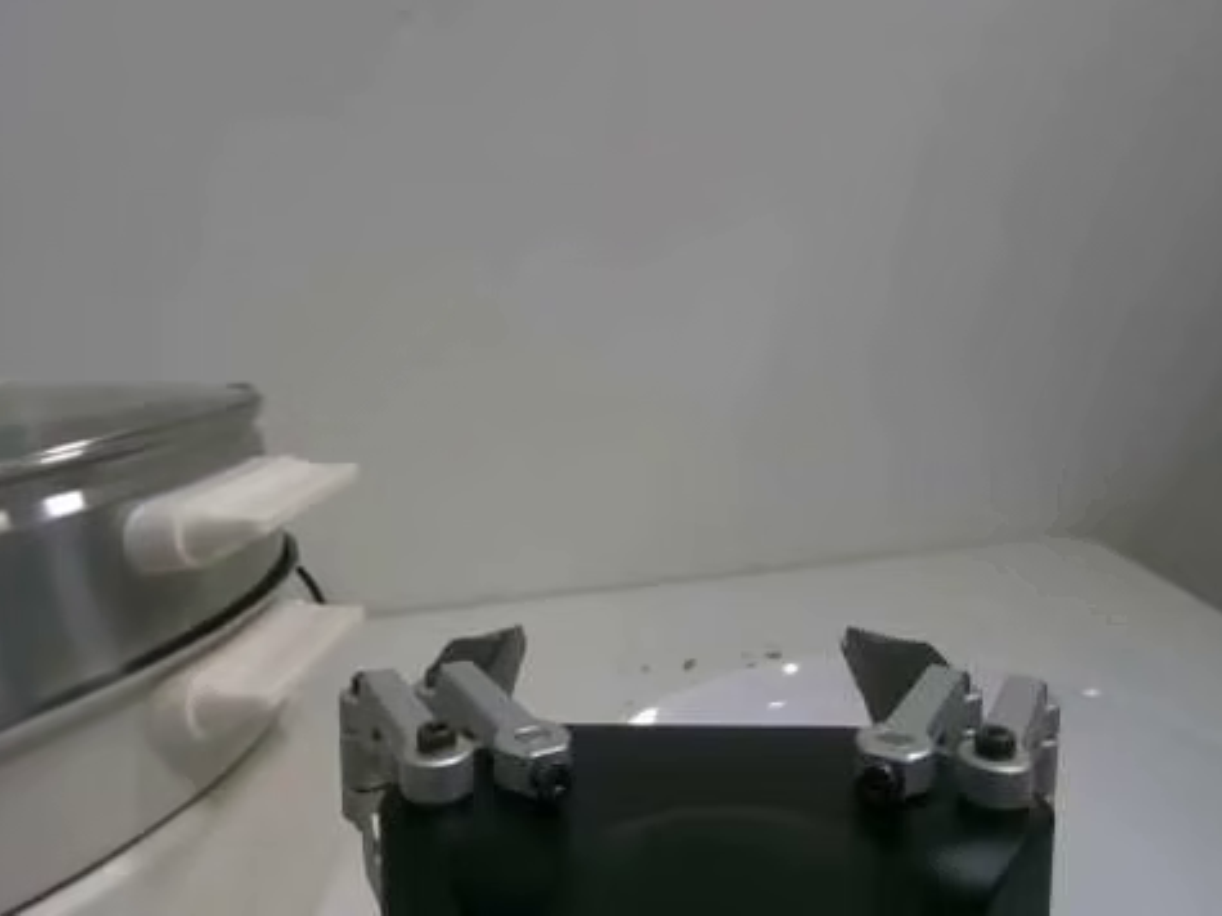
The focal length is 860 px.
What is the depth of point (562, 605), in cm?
67.9
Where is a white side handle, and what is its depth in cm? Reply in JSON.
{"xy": [207, 521], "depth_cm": 26.2}
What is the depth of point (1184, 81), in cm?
64.9
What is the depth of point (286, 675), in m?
0.287
